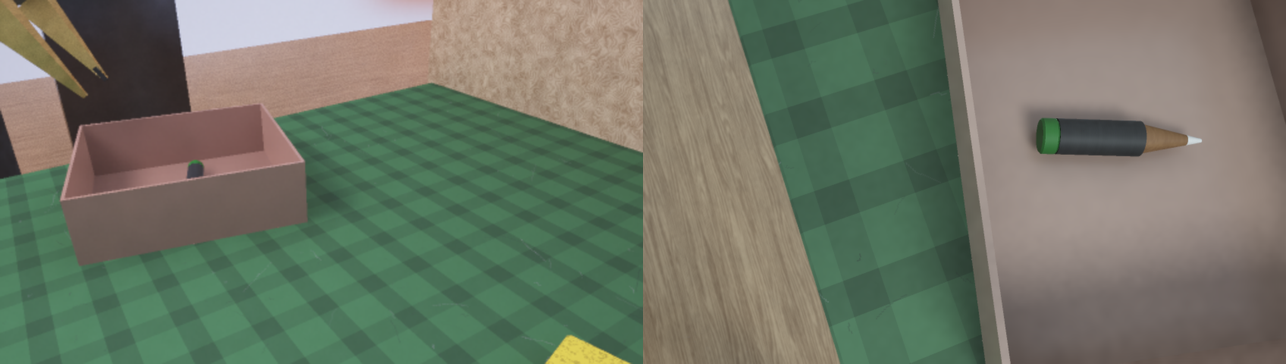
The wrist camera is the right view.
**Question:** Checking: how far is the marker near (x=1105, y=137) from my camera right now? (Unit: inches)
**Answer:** Maybe 9.0 inches.

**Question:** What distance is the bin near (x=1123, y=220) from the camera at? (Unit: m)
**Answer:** It's 0.239 metres away.

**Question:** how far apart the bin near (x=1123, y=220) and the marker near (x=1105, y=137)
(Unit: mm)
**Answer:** Best guess: 45 millimetres.

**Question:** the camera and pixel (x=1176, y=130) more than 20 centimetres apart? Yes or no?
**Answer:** Yes

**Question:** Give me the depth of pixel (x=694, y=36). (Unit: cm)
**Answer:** Roughly 118.8 centimetres.

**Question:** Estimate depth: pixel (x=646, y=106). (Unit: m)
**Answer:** Maybe 1.141 metres.

